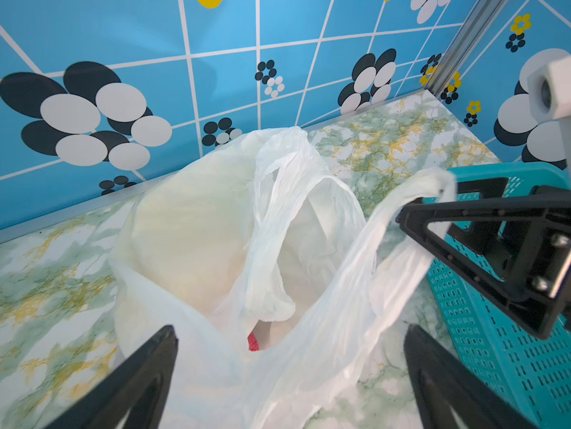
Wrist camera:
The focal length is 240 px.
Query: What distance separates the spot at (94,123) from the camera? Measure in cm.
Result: 31.6
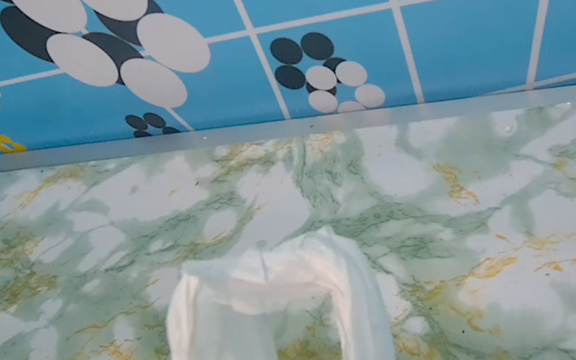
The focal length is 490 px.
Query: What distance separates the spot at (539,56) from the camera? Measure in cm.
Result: 31.6
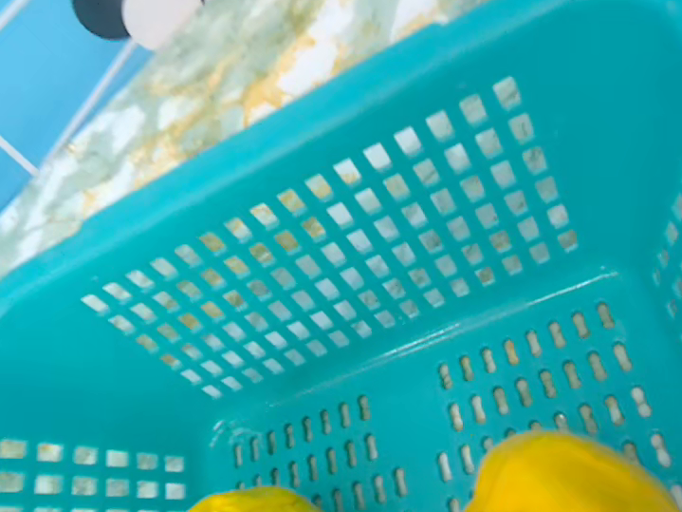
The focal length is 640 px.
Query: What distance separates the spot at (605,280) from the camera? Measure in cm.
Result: 22.9
